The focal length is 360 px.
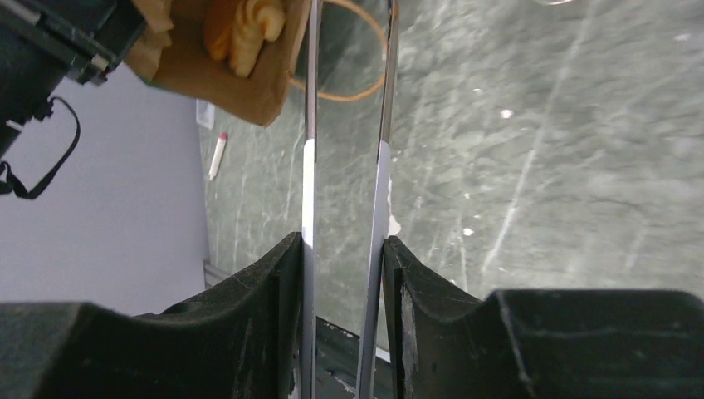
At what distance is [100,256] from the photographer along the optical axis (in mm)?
623

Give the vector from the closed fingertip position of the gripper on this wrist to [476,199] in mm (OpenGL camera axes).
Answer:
(98, 18, -131)

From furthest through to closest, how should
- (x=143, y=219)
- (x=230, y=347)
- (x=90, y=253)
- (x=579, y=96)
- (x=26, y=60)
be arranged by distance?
(x=143, y=219)
(x=90, y=253)
(x=26, y=60)
(x=579, y=96)
(x=230, y=347)

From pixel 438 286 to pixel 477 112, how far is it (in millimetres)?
216

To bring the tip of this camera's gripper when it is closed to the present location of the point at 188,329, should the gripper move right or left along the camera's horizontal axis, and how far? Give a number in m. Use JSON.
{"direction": "left", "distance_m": 0.017}

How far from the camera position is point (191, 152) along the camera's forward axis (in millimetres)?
721

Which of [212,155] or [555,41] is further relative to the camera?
[212,155]

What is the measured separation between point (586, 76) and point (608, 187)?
6.9cm

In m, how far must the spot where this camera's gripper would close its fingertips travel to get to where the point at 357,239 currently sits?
0.241

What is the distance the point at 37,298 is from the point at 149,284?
161 millimetres

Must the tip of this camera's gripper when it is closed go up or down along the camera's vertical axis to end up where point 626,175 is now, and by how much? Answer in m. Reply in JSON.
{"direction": "up", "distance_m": 0.032}

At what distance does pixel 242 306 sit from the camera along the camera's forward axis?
0.074m

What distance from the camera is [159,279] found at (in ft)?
2.276

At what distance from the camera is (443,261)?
0.310 metres

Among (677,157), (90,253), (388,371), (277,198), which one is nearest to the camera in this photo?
(677,157)

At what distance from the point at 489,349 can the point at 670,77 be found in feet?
0.750

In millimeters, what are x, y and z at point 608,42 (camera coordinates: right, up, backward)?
(146, 91, -208)

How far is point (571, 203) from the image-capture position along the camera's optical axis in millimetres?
231

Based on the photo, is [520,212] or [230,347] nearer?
[230,347]

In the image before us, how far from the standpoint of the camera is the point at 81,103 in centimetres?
59.3

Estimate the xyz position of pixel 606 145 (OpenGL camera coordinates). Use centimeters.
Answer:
(14.9, 3.1, -21.4)

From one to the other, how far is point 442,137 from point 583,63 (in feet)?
0.361

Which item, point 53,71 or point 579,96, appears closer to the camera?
point 579,96

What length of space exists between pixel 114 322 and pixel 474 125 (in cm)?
27.3

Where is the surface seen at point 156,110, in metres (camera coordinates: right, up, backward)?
(-0.381, 0.163, -0.673)

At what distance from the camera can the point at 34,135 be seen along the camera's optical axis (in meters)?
0.556

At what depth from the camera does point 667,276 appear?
198 mm
